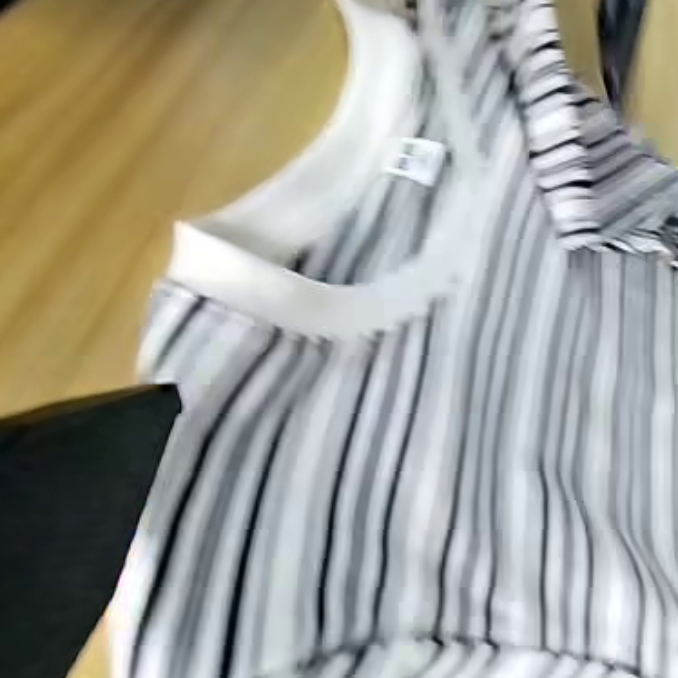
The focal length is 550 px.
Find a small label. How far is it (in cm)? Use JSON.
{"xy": [417, 158], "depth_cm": 22.5}
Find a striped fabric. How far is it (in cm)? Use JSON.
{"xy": [446, 533], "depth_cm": 17.2}
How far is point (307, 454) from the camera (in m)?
0.160
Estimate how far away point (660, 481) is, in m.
0.230
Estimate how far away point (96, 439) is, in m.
0.074
